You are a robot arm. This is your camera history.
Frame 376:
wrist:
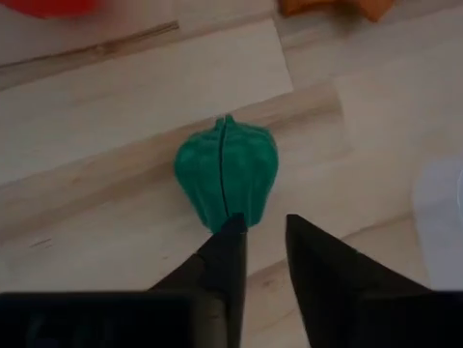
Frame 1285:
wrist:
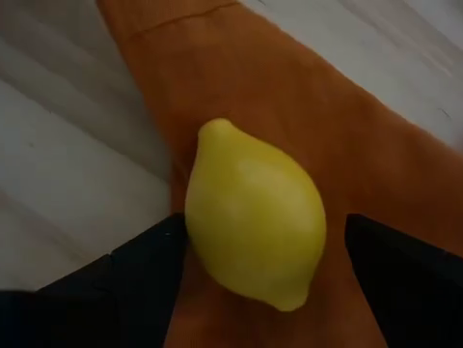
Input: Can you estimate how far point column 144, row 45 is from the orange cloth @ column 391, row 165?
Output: 91 millimeters
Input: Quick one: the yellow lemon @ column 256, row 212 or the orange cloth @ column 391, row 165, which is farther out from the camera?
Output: the orange cloth
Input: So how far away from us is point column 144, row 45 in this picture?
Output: 93 millimeters
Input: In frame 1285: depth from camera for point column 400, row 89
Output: 152 millimeters
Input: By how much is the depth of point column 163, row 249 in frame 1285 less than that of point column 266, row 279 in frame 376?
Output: 104 millimeters
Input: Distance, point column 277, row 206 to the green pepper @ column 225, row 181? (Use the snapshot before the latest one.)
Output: 58 millimeters
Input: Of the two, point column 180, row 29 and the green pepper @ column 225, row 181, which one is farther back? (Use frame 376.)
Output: point column 180, row 29
